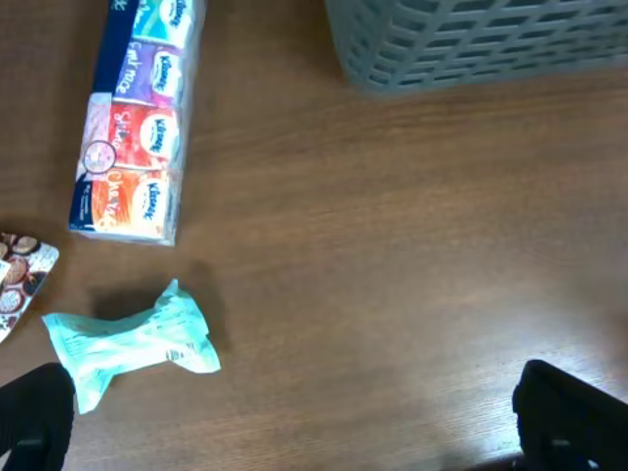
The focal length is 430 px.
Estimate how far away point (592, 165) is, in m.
0.426
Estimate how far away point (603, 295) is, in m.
0.408
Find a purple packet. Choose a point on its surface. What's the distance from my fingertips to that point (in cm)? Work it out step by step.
Where the fingertips would meet: pixel (305, 387), depth ≈ 9.5 cm
Purple packet: pixel (149, 84), depth ≈ 34.4 cm
Ahead = object depth − fingertip depth = 34.4 − 9.5 = 24.9 cm
Right of the fingertips ≈ -12.9 cm
Down from the fingertips ≈ -15.8 cm
Straight-line distance = √(ahead² + right² + down²) = √(24.9² + (-12.9)² + (-15.8)²) = 32.2 cm
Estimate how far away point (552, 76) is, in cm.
43.5
